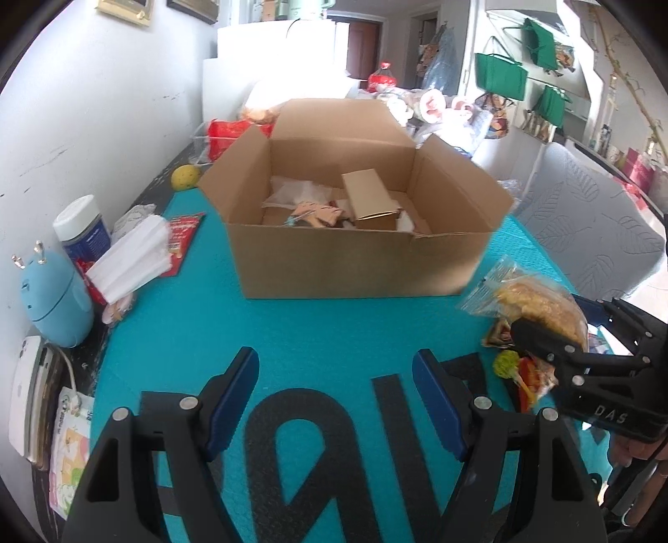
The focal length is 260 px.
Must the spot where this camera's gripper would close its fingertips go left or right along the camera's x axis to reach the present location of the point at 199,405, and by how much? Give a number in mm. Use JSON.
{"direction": "left", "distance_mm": 43}

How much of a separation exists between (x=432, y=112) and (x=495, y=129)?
1577mm

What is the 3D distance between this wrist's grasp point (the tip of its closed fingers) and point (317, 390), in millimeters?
70

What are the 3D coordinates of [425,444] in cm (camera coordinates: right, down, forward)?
(6.8, 11.9, 15.3)

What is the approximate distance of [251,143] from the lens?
26.3 centimetres

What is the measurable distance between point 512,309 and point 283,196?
0.29 m

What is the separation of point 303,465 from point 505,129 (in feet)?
7.54

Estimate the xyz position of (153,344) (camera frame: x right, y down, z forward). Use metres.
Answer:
(-0.167, 0.058, 0.191)

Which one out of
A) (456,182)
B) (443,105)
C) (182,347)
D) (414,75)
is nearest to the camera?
(182,347)

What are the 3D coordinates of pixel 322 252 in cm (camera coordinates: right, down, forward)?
(-0.8, -2.2, 19.4)

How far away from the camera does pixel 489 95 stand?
50.54 inches

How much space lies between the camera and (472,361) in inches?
7.92

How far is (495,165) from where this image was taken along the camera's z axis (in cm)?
176.0

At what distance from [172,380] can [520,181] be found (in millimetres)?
2372

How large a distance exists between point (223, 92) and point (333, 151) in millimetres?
358

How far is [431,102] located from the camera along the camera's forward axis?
0.47 meters

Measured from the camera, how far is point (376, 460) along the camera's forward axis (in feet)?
0.48

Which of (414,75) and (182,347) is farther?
(414,75)

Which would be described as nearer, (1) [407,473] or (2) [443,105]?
(1) [407,473]

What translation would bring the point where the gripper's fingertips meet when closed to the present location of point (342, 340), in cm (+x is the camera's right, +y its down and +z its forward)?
(0.9, 1.4, 8.3)

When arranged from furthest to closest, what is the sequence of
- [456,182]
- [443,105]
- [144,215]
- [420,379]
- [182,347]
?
[443,105], [144,215], [456,182], [182,347], [420,379]

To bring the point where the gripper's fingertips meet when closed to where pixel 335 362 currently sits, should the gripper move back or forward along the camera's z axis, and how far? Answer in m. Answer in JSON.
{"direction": "forward", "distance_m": 0.069}

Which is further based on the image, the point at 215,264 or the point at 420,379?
the point at 215,264

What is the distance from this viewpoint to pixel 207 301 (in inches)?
9.11

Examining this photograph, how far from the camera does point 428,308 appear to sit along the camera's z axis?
0.24 m

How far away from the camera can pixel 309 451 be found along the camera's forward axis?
0.488 feet

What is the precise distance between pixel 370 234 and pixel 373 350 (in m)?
0.10
